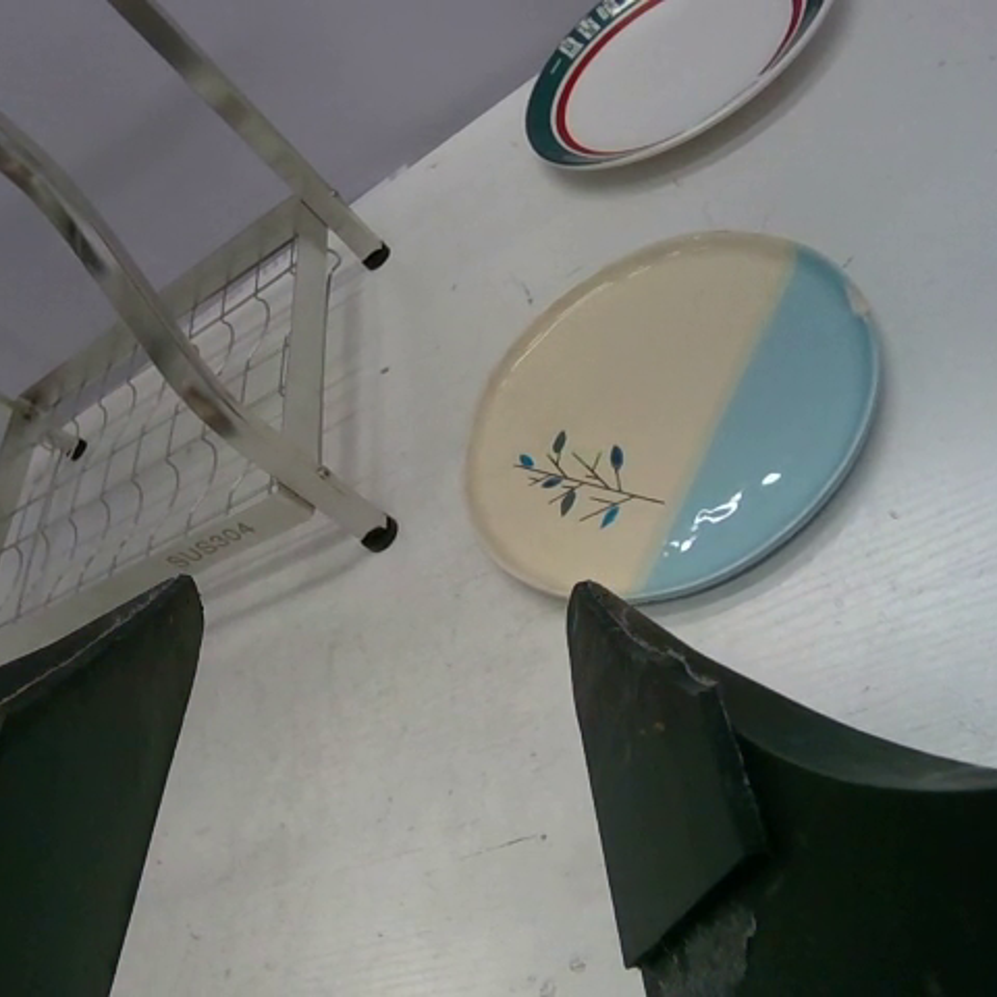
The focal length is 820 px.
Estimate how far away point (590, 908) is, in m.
0.310
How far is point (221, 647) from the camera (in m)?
0.527
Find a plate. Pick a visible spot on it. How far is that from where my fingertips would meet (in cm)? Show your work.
Where the fingertips would meet: pixel (381, 601), depth ≈ 14.9 cm
Plate: pixel (676, 416), depth ≈ 39.1 cm
Forward = object depth - fingertip depth = 39.1 - 14.9 = 24.2 cm
Right of the fingertips ≈ 13.1 cm
Down from the fingertips ≈ -6.2 cm
Distance = √(forward² + right² + down²) = √(24.2² + 13.1² + (-6.2)²) = 28.2 cm
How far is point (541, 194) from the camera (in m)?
0.545
